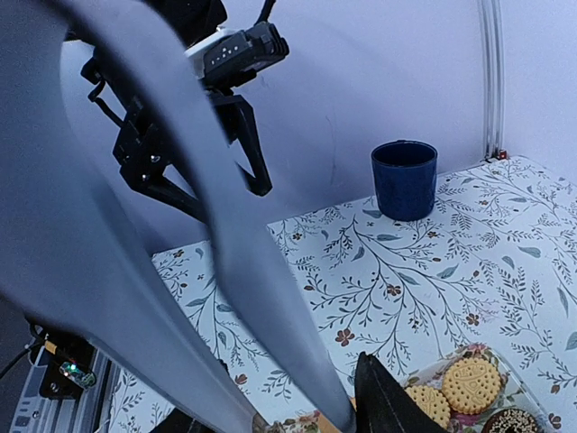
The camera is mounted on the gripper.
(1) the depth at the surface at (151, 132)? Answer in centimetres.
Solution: 19cm from the camera.
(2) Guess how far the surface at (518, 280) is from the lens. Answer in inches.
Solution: It's roughly 10in from the lens.
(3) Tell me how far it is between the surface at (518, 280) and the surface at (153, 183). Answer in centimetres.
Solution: The distance is about 36cm.
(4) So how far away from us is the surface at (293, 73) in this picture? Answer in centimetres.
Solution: About 43cm from the camera.
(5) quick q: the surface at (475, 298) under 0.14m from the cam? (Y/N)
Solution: N
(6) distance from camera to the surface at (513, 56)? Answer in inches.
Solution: Looks like 16in.
